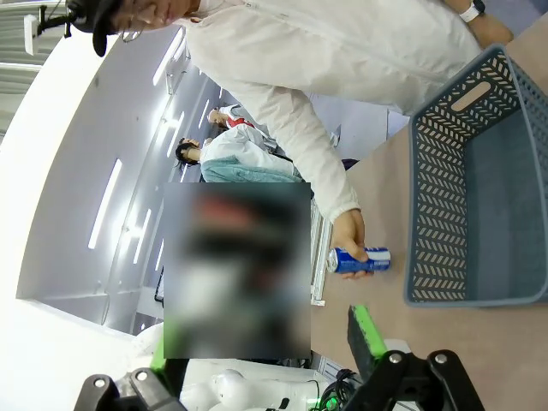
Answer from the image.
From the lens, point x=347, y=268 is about 61.2 centimeters away.
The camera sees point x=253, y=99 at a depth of 64.5 centimeters.
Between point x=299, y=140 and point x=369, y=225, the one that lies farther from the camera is point x=369, y=225.
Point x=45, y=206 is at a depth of 199.9 centimeters.
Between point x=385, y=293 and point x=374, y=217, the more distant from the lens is point x=374, y=217.
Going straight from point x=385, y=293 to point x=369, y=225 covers 21.3 centimeters.
